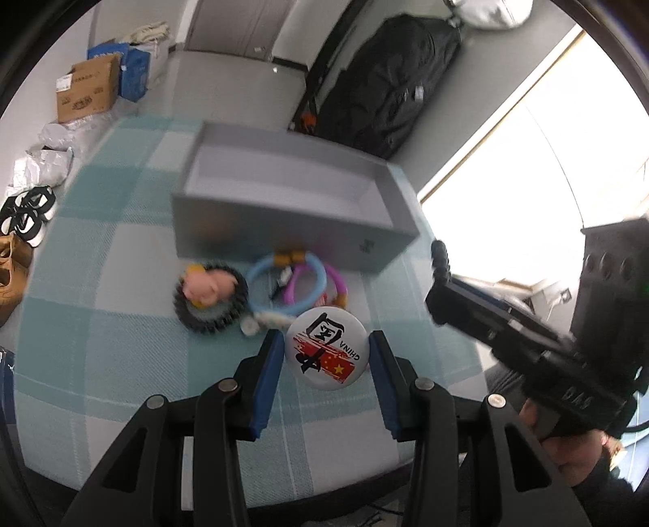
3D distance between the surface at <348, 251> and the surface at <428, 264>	0.133m
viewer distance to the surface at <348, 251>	0.192m
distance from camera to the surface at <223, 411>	0.062m
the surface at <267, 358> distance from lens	0.092m
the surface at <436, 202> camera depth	0.490m
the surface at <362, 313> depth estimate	0.203m
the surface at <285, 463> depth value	0.122m
